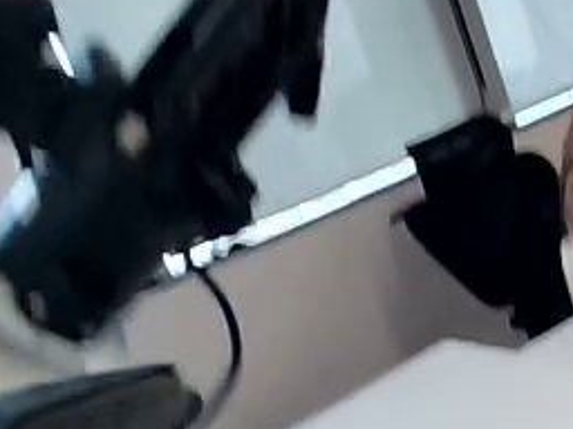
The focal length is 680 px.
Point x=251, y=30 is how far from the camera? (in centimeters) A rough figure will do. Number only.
26
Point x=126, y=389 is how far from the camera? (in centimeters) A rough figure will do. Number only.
9
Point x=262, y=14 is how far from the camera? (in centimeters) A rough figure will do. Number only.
26
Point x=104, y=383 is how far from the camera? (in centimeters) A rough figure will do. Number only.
9
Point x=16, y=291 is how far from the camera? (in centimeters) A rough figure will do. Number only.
28
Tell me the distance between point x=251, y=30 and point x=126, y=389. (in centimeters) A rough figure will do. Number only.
19
